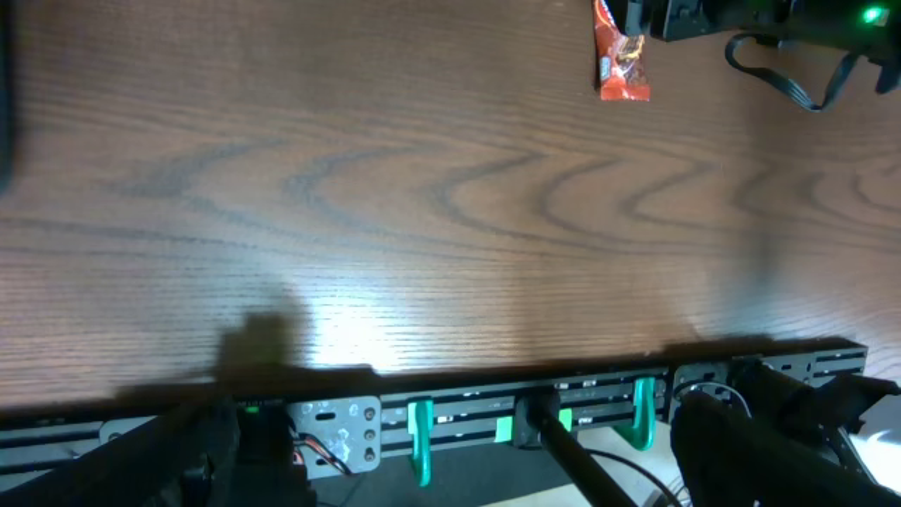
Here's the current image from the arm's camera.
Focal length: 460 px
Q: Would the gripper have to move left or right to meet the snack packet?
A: From what I can see, right.
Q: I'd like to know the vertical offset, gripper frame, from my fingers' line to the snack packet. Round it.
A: Should be 1 inch up.
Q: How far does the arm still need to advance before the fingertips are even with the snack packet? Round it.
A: I'd say 15 inches.
